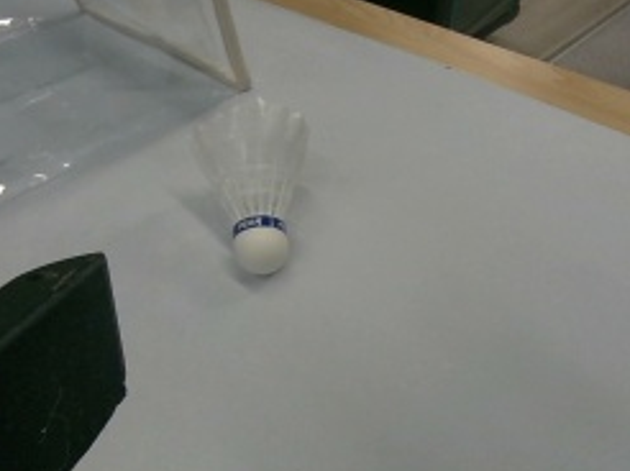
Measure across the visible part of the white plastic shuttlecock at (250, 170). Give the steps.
Real size ≈ 8.3 cm
Edges: (250, 98), (250, 270)
Size in pixels = 270 − 98 = 172 px
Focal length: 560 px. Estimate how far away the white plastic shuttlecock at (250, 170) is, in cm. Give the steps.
Depth = focal length × real size / size in pixels = 560 × 8.3 / 172 = 27.0 cm
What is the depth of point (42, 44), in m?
0.432
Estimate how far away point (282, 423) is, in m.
0.220
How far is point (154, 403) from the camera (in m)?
0.225
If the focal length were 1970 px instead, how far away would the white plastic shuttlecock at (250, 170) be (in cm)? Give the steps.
Depth = focal length × real size / size in pixels = 1970 × 8.3 / 172 = 95.1 cm
